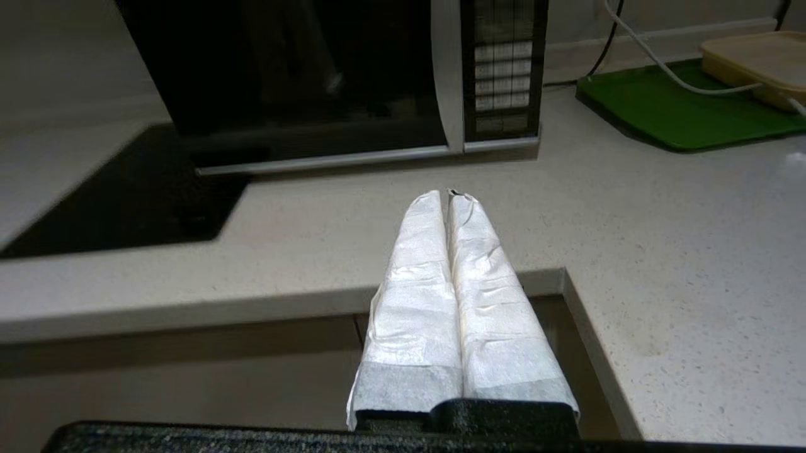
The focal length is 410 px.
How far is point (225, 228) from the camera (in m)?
0.508
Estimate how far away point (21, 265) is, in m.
0.497
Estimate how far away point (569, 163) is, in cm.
53.8
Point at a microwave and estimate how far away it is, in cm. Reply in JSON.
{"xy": [306, 83], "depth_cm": 48.8}
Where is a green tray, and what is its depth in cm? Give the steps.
Position in the image: (689, 121)
Opposite edges: (577, 82), (765, 138)
Apparent size = √((765 - 577)² + (138 - 82)²) = 196 px
Actual size ≈ 28.4 cm
Distance from the camera = focal length · actual size / apparent size = 410 · 28.4 / 196 = 59.4 cm
